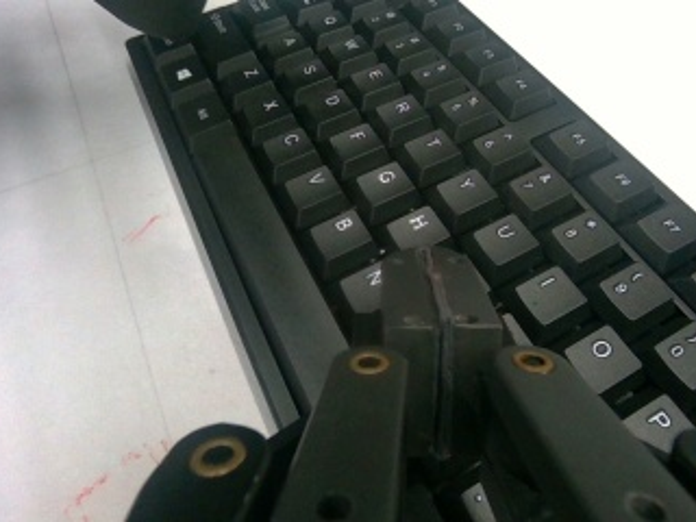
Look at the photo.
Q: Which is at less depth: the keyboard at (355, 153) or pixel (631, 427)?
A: That's pixel (631, 427).
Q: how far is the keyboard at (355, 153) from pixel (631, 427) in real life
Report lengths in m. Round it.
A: Approximately 0.10 metres.
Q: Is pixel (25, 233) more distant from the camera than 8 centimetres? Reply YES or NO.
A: YES
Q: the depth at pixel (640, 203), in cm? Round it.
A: About 13 centimetres.
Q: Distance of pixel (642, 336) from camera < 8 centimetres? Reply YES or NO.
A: NO
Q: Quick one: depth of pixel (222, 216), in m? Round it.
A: 0.14 metres or so.
